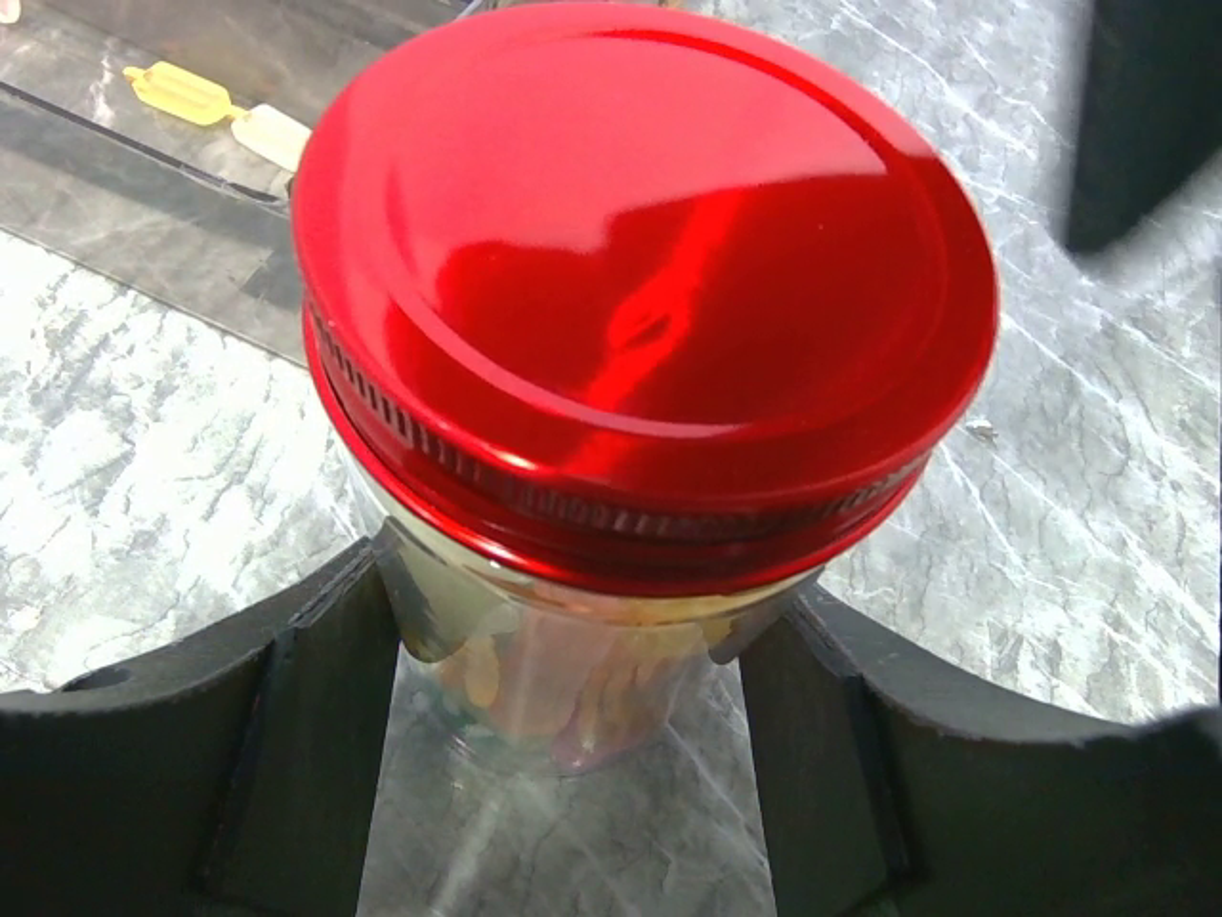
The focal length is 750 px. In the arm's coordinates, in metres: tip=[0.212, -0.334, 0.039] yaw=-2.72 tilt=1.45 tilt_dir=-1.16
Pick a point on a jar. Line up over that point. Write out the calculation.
Jar: pixel (573, 669)
Spot straight below the gripper: (578, 552)
Offset right in the image ≈ -0.005 m
Offset up in the image ≈ -0.040 m
Image right, in the arm's axes = (cos(yaw), sin(yaw)) = (cos(-2.72), sin(-2.72)) = (-0.912, -0.409)
Image up, in the arm's axes = (-sin(yaw), cos(yaw)) = (0.409, -0.912)
Move = offset right × image right + offset up × image up = -0.005 × (-0.912, -0.409) + (-0.040) × (0.409, -0.912) = (-0.012, 0.039) m
New position = tip + move = (0.212, -0.334) + (-0.012, 0.039) = (0.200, -0.295) m
Distance to move = √((-0.012)² + 0.039²) = 0.041 m
Lined up to begin with (within 0.02 m)? 0.041 ≥ 0.02, so no
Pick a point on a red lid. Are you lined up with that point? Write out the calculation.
Red lid: pixel (650, 287)
Spot straight below the gripper: (578, 552)
Offset right in the image ≈ -0.004 m
Offset up in the image ≈ -0.020 m (measured in the arm's xy plane; from this camera angle, the point appears above the landing spot)
Image right, in the arm's axes = (cos(yaw), sin(yaw)) = (cos(-2.72), sin(-2.72)) = (-0.912, -0.409)
Image up, in the arm's axes = (-sin(yaw), cos(yaw)) = (0.409, -0.912)
Move = offset right × image right + offset up × image up = -0.004 × (-0.912, -0.409) + (-0.020) × (0.409, -0.912) = (-0.005, 0.020) m
New position = tip + move = (0.212, -0.334) + (-0.005, 0.020) = (0.207, -0.314) m
Distance to move = √((-0.005)² + 0.020²) = 0.021 m
Lined up (within 0.02 m)? 0.021 ≥ 0.02, so no
